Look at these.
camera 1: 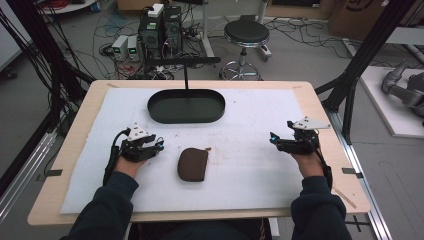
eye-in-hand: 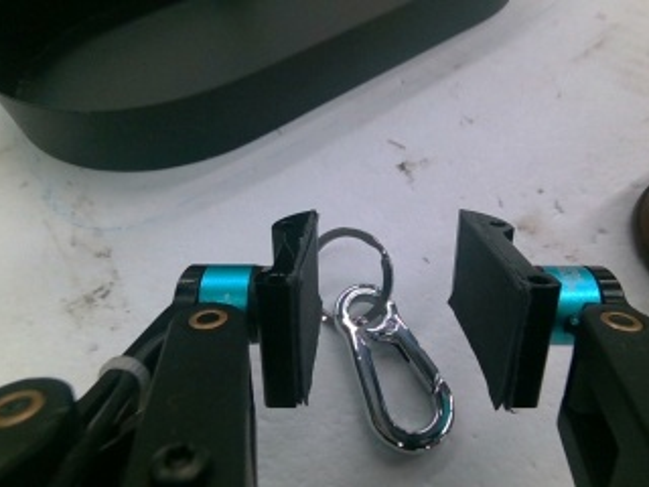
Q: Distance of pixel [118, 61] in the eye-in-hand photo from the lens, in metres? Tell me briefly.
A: Maybe 0.232 metres.
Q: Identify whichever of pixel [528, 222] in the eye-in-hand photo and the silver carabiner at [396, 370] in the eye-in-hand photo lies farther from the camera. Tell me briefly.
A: Pixel [528, 222] in the eye-in-hand photo is the farther one.
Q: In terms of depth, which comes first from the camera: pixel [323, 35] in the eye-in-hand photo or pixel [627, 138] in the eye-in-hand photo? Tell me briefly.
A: I'd say pixel [627, 138] in the eye-in-hand photo.
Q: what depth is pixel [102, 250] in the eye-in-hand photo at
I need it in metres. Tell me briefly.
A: Looks like 0.160 metres.
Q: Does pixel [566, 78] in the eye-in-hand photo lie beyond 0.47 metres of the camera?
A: No
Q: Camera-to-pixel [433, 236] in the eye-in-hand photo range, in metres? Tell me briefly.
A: Depth: 0.152 metres.
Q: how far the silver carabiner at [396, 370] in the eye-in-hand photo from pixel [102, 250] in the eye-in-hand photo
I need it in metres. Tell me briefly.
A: Approximately 0.110 metres.
